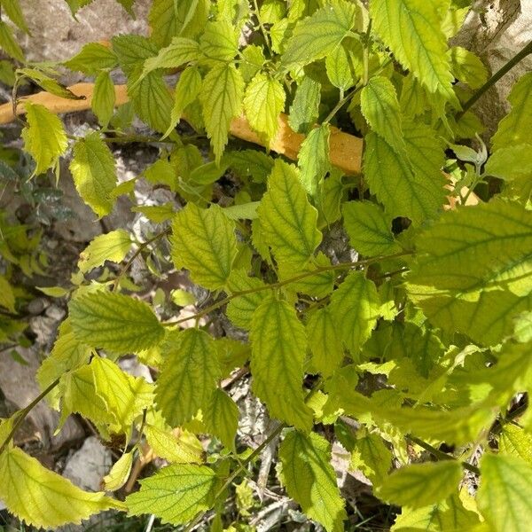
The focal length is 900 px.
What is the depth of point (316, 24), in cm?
44.7
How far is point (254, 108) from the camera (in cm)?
51.7
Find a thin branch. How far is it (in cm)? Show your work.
Position in the image: (285, 283)
Endpoints: (161, 324), (410, 251)
Apparent size = √((410 - 161)² + (324 - 251)²) = 259 px
True size ≈ 12.4 cm
Depth = focal length · true size / apparent size = 900 · 12.4 / 259 = 43.1 cm
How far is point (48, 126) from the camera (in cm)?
50.6
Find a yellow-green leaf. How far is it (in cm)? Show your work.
Position in the image: (279, 361)
Endpoints: (269, 297), (290, 423)
Apparent size = √((290 - 269)² + (423 - 297)²) = 128 px
True size ≈ 5.8 cm
Depth = focal length · true size / apparent size = 900 · 5.8 / 128 = 40.8 cm
